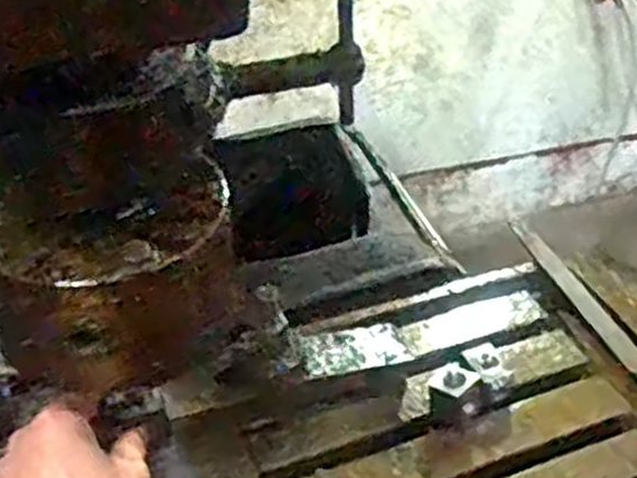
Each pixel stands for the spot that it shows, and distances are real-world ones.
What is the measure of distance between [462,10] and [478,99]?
0.25m

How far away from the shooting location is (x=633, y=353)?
614 millimetres

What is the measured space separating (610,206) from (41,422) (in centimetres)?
214.9

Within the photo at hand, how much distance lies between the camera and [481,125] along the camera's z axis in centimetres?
208.1

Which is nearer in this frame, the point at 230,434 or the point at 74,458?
the point at 74,458

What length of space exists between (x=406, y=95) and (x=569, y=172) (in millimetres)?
560

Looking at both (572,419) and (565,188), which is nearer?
(572,419)

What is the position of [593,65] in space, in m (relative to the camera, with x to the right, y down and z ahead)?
(0.669, -0.423, 2.055)

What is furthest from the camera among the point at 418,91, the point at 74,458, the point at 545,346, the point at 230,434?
the point at 418,91

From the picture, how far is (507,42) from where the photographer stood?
1943 millimetres

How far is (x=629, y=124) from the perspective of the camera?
2272 millimetres

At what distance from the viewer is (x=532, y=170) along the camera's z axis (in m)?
2.26

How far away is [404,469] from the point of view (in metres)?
0.56

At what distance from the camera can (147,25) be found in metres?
0.36

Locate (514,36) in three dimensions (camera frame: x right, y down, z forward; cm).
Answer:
(44.7, -46.1, 193.5)

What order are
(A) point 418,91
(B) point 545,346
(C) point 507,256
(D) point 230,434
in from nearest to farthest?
1. (D) point 230,434
2. (B) point 545,346
3. (A) point 418,91
4. (C) point 507,256

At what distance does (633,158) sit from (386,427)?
201.1 centimetres

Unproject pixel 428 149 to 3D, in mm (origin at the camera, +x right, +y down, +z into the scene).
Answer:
(268, -218, 2095)

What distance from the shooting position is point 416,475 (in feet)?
1.81

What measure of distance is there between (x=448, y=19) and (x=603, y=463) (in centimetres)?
145.8

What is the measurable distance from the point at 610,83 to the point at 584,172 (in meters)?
0.25

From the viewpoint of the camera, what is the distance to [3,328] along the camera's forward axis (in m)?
0.52

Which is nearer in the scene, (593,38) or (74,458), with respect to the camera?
(74,458)
